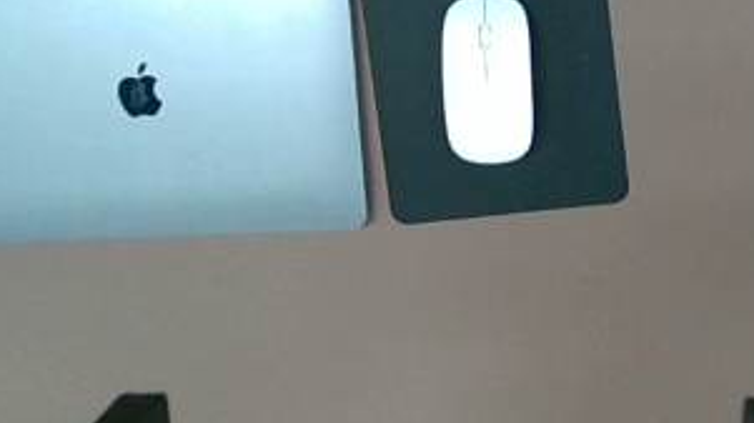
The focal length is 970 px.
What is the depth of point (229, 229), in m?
0.673
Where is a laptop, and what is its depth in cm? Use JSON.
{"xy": [134, 83], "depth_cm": 66.1}
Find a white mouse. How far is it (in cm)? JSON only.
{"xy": [489, 108], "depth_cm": 63.3}
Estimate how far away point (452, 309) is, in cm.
67.7
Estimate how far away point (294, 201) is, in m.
0.667
